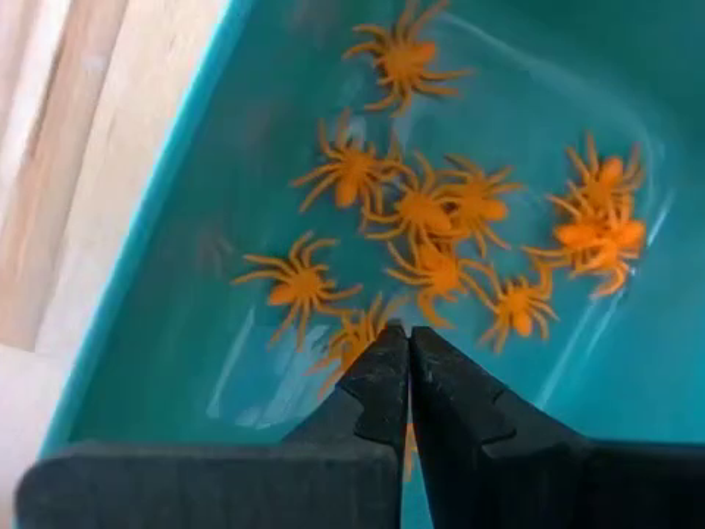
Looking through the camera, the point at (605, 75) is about 0.13 m away.
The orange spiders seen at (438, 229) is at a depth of 0.14 m.
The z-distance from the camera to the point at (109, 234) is 0.13 m.
